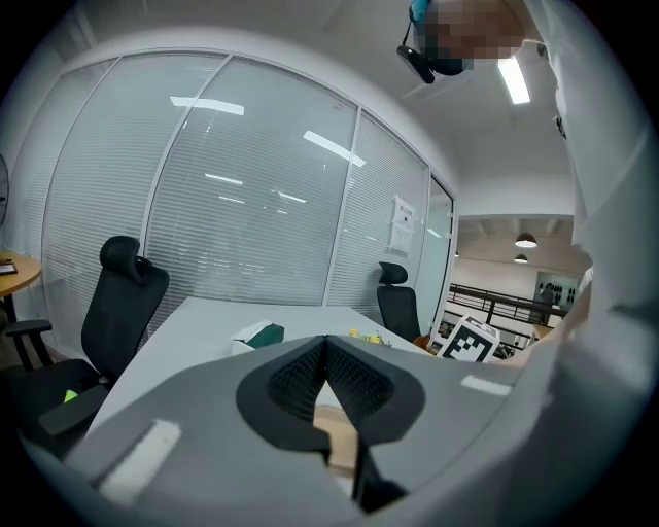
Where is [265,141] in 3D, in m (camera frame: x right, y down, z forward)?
(-0.358, -0.698, 0.728)

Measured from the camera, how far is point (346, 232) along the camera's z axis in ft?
3.470

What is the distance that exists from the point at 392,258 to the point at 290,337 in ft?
3.653

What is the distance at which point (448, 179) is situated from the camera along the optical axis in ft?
6.183

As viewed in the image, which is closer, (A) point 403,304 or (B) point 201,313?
(B) point 201,313

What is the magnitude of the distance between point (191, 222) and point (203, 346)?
607 millimetres

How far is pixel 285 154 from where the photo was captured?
79.7cm

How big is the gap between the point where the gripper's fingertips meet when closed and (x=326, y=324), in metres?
0.671

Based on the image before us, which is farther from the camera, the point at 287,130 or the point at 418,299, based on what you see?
the point at 418,299

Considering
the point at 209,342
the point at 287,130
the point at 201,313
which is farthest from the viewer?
the point at 287,130

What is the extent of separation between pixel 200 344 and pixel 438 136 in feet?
10.906

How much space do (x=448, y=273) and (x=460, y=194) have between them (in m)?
1.460

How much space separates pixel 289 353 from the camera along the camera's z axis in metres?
0.083

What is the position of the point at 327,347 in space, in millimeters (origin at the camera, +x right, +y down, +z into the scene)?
(0, 60, 101)

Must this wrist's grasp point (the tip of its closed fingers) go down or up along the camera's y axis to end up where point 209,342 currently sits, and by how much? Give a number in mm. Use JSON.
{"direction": "down", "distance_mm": 196}

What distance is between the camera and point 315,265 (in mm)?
974

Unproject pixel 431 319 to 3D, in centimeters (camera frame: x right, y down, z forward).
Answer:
(163.2, 89.8, 207.4)

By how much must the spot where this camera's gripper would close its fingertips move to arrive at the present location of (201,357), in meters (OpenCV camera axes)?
(-0.347, 0.205, 0.200)

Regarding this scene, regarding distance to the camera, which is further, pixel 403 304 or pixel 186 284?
pixel 403 304

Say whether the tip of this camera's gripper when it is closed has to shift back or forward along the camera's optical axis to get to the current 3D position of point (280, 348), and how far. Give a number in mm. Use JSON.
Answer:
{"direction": "back", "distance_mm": 21}

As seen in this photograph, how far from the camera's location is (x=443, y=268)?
206.4 cm

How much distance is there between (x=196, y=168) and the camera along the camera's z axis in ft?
1.915

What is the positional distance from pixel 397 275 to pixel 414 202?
2.750 feet

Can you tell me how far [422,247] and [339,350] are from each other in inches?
71.54

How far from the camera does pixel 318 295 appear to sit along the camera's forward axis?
1.008 meters

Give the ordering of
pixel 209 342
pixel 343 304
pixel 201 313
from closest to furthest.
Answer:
pixel 209 342 → pixel 201 313 → pixel 343 304

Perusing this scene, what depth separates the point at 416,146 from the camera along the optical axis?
56.04 inches
